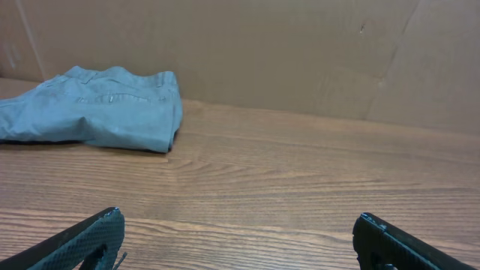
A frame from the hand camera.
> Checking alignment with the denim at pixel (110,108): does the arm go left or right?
Left, judging by the image.
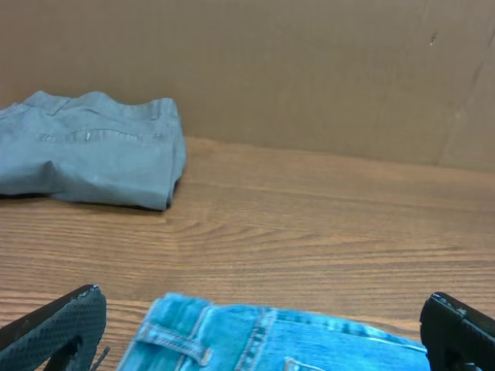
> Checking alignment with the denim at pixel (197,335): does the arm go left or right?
Left, judging by the image.
